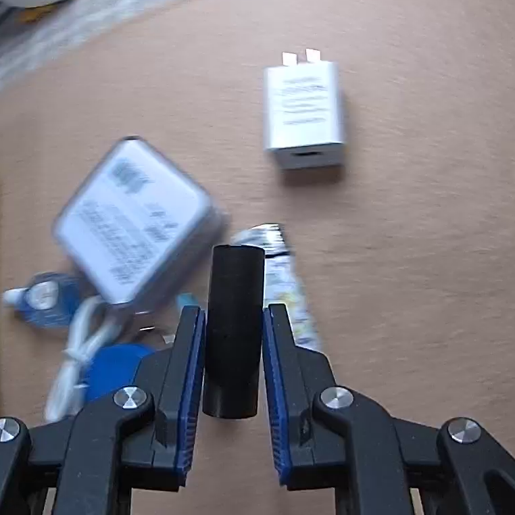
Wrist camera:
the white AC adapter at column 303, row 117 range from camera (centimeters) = 18.5
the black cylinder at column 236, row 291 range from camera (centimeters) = 11.9
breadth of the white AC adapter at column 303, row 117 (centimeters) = 3.5
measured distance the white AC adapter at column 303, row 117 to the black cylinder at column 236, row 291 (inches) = 3.9
